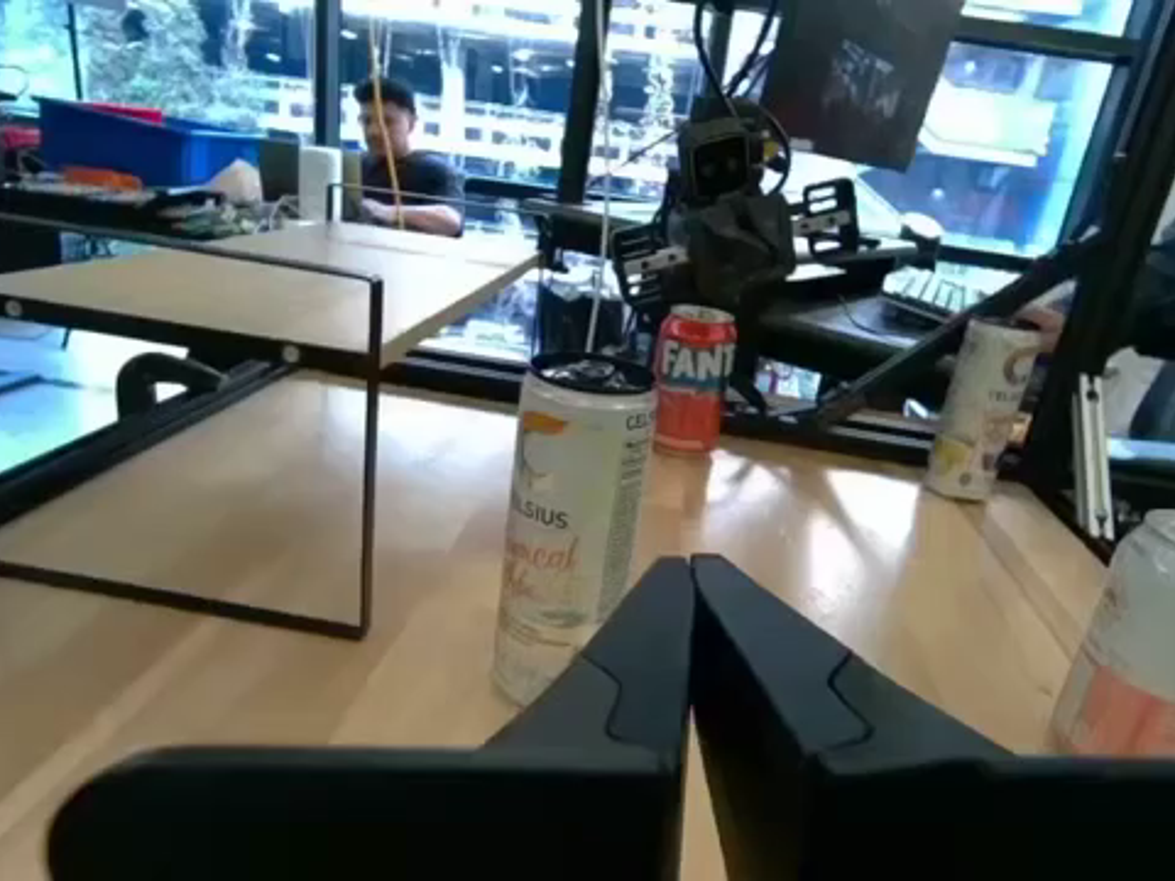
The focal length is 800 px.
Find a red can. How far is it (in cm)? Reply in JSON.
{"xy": [696, 341], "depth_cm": 65.3}
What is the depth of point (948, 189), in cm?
352.5
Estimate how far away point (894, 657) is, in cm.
44.0
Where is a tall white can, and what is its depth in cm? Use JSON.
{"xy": [588, 392], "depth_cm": 30.5}
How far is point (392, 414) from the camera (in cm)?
69.2
